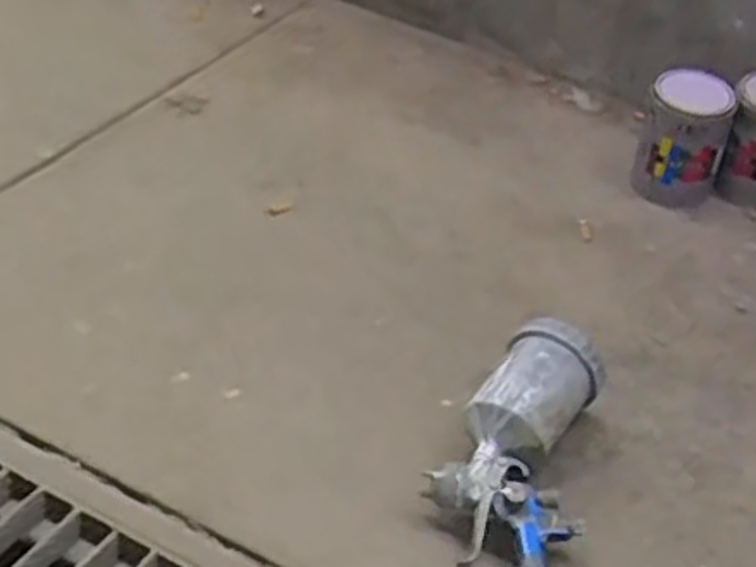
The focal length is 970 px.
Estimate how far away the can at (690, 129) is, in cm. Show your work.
Edge pixels: (701, 69), (667, 206)
Actual size ≈ 17.7 cm
Size in the image = √((701 - 667)² + (206 - 69)²) = 141 px
Distance = focal length × actual size / size in the image = 970 × 17.7 / 141 = 121.8 cm
